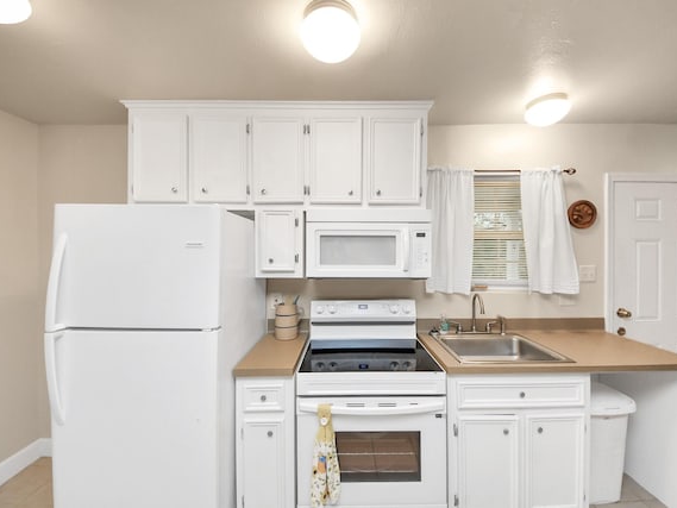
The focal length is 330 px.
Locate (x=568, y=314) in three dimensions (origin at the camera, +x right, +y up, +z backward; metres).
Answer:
(1.75, -0.46, -2.41)

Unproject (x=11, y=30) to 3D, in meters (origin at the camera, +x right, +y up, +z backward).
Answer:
(-1.41, 0.97, -1.46)

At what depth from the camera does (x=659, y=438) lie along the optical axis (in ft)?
5.95

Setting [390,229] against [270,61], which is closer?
[270,61]

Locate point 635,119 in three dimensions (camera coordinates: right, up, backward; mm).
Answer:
(2207, 996, -2325)

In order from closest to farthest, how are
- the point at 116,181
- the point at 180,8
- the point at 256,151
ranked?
1. the point at 180,8
2. the point at 256,151
3. the point at 116,181

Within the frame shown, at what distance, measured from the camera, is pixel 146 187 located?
81.8 inches

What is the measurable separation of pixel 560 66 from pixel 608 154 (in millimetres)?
1180

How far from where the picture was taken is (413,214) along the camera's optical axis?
77.4 inches

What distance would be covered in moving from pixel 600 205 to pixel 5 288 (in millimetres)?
4292

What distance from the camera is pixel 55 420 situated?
59.5 inches

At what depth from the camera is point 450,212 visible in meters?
2.36

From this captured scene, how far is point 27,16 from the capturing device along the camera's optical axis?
1.27 metres

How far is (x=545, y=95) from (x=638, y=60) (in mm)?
443

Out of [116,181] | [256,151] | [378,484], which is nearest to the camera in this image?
[378,484]

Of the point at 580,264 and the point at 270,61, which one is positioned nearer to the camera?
the point at 270,61

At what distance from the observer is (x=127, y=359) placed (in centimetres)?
150

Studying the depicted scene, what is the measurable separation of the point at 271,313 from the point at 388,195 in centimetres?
121

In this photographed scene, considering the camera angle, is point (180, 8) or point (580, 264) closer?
point (180, 8)

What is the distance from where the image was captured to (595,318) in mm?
2392

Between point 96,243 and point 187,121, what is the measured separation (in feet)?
3.22

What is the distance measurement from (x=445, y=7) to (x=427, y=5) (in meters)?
0.08

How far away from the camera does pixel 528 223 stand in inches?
92.7
